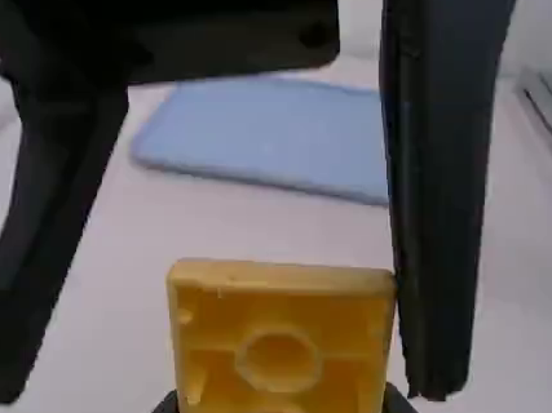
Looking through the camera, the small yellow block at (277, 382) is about 0.07 meters away.
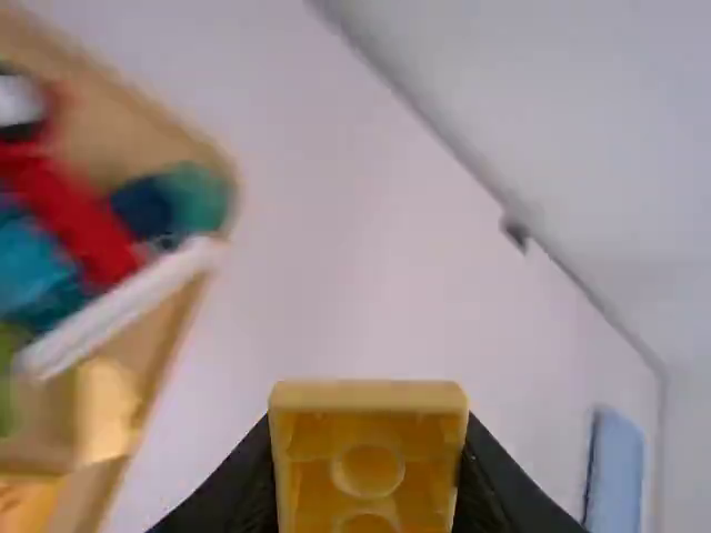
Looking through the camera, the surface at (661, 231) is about 0.52 meters away.
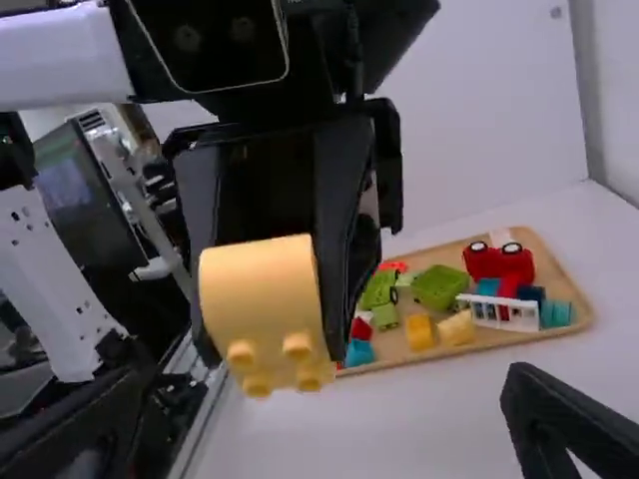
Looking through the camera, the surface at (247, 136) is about 0.15 meters away.
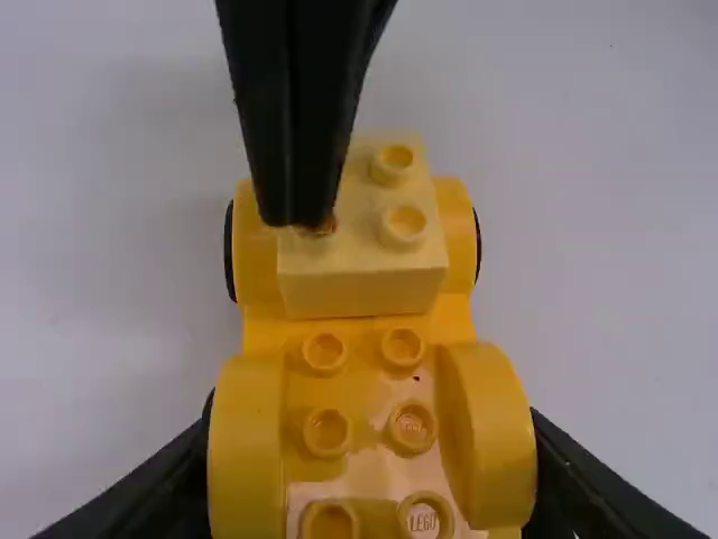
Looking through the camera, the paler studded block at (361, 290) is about 0.08 meters away.
